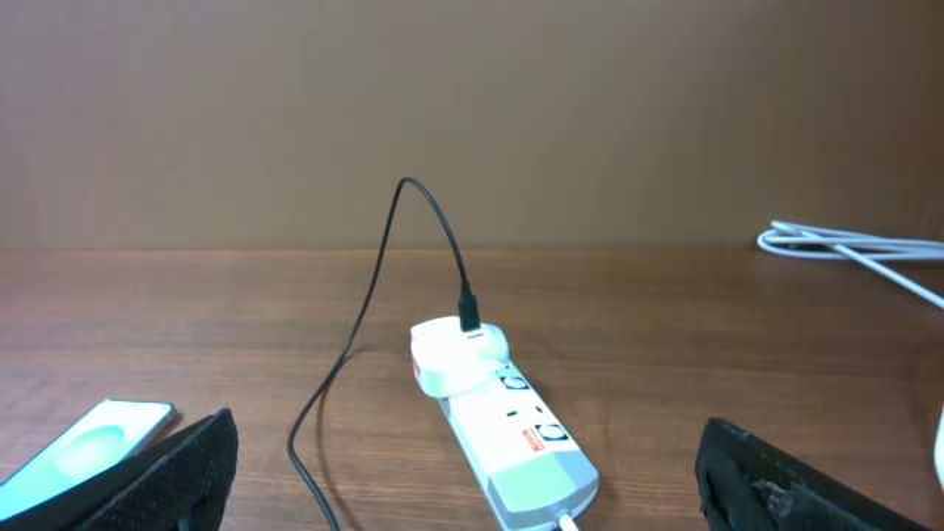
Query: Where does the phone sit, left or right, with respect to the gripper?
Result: Left for the phone.
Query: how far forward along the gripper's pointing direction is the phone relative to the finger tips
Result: 7.8 in along the approach axis.
